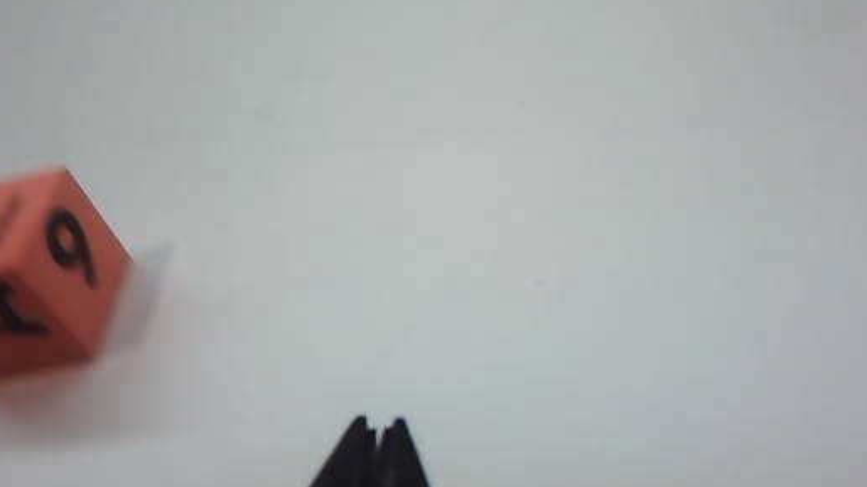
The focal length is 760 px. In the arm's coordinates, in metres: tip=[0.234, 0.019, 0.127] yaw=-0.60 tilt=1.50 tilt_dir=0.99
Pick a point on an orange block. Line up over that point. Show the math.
Orange block: pixel (17, 273)
Going straight down, the gripper lands: below the picture
Offset right in the picture ≈ -0.152 m
Offset up in the picture ≈ 0.121 m
Picture right, in the arm's axes = (cos(yaw), sin(yaw)) = (cos(-0.60), sin(-0.60)) = (0.825, -0.565)
Picture up, in the arm's axes = (-sin(yaw), cos(yaw)) = (0.565, 0.825)
Move = offset right · picture right + offset up · picture up = -0.152 · (0.825, -0.565) + 0.121 · (0.565, 0.825) = (-0.057, 0.186) m
New position = tip + move = (0.234, 0.019) + (-0.057, 0.186) = (0.177, 0.205) m
Distance to move = √((-0.057)² + 0.186²) = 0.195 m
Lined up before moving (within 0.02 m)? 0.195 ≥ 0.02, so no
